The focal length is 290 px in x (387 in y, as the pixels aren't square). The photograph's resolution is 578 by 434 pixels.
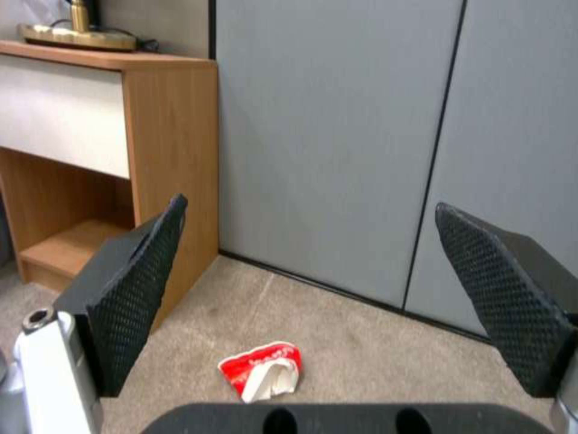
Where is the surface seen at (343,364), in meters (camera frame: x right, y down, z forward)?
(0.114, 0.238, 0.622)

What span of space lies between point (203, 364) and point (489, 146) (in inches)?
26.54

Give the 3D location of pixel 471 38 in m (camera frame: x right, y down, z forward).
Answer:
(0.352, -0.257, 0.565)

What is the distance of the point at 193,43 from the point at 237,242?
431 millimetres

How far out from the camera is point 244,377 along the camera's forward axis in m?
0.54

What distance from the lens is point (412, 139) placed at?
648mm

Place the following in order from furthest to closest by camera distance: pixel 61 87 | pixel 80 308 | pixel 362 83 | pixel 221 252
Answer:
pixel 221 252, pixel 362 83, pixel 61 87, pixel 80 308

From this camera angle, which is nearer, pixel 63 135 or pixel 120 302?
pixel 120 302

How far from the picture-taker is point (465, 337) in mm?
712

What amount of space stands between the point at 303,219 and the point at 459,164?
14.94 inches

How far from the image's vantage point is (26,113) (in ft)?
1.92

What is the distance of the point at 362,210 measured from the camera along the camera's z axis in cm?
73.1

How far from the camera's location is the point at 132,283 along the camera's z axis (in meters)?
0.08

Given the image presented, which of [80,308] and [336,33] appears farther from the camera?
[336,33]

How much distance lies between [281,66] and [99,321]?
0.70 metres

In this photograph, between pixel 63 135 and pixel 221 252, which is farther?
pixel 221 252

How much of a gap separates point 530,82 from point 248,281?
713 millimetres

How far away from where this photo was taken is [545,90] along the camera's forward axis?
1.790 ft

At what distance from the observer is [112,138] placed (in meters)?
0.53

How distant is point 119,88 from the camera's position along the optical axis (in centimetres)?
49.5

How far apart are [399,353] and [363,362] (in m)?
0.09

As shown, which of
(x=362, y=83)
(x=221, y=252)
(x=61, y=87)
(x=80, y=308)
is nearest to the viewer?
(x=80, y=308)

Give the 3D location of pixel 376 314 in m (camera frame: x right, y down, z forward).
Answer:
(0.223, 0.192, 0.759)
